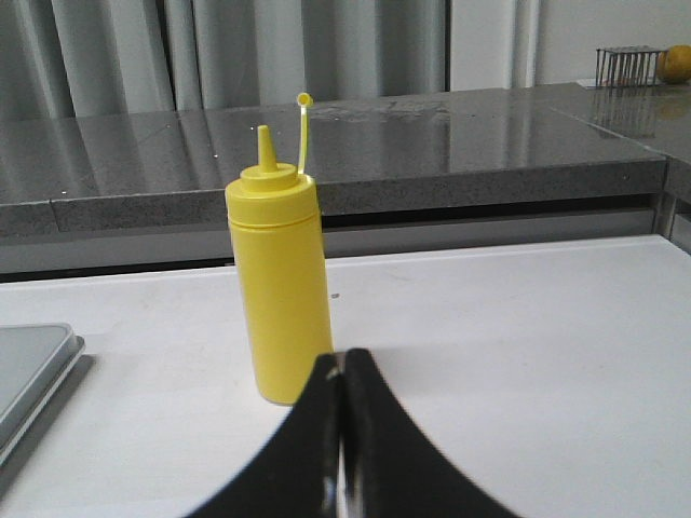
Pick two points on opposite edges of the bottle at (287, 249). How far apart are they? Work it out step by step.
Real span ~ 6.0 cm
Edge pixels: (234, 254), (322, 247)
Apparent span = sqrt((322 - 234)**2 + (254 - 247)**2) = 88 px
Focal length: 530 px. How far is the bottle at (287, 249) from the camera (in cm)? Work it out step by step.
Depth = focal length * real span / apparent span = 530 * 6.0 / 88 = 36.1 cm
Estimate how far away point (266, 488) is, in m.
0.07
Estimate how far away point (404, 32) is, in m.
1.09
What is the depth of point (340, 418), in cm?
8.7
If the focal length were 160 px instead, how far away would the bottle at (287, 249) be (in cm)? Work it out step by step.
Depth = focal length * real span / apparent span = 160 * 6.0 / 88 = 10.9 cm
